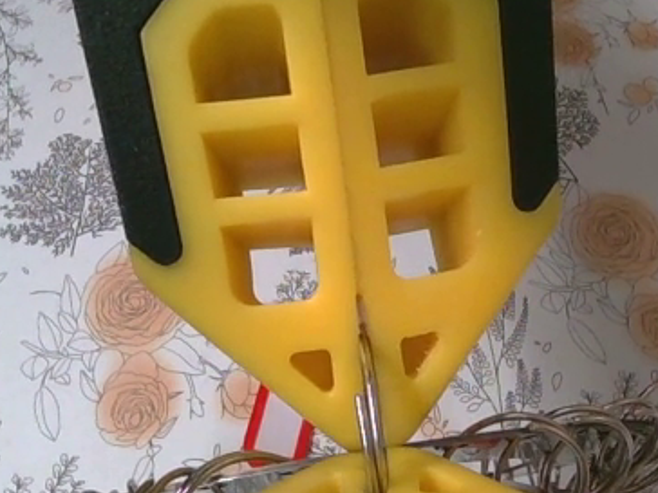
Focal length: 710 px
If I'm looking through this camera, how far away is the surface at (537, 38) (inches)? Format: JSON
Answer: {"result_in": 3.1}
The surface at (120, 58) or the surface at (9, 103), which one's closer? Format: JSON
Answer: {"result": "surface at (120, 58)"}
What's the range from the camera to the surface at (501, 26) (inches)? Format: JSON
Answer: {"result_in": 3.0}
Find the depth of the surface at (637, 383). (Unit: inches) Format: JSON
Answer: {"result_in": 10.1}
What distance is the surface at (432, 475) from the camera at (inches)? Format: JSON
Answer: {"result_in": 3.2}
How far away does the surface at (123, 313) sit from the point where this was shot (inches)? Format: JSON
Answer: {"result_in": 10.9}
Estimate how far the surface at (537, 38) lies from the surface at (501, 26) in the physical scene. (Unit: inches) Format: JSON
Answer: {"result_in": 0.2}
